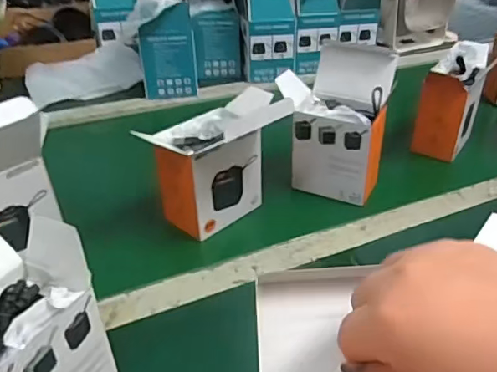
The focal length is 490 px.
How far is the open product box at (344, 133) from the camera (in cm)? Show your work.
Endpoints: (336, 41), (337, 201)
Real size: about 19.8 cm
Apparent size = sqrt((337 - 336)^2 + (201 - 41)^2) = 160 px
Depth = focal length * real size / apparent size = 490 * 19.8 / 160 = 60.6 cm
